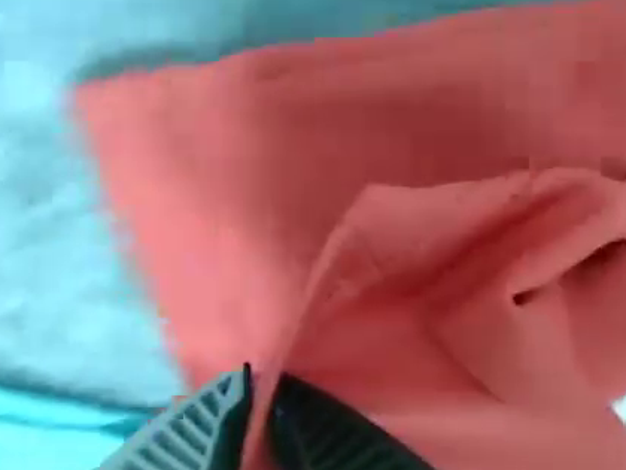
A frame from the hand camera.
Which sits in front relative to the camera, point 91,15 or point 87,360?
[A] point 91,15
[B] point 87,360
[A]
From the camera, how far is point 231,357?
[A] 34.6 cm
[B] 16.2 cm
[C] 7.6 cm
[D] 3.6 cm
[B]
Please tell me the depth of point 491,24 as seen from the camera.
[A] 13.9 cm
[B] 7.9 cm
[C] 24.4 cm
[A]
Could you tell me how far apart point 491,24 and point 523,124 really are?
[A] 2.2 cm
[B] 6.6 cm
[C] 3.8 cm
[A]
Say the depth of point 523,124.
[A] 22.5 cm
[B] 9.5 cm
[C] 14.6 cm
[C]
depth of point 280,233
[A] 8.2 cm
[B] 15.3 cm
[B]
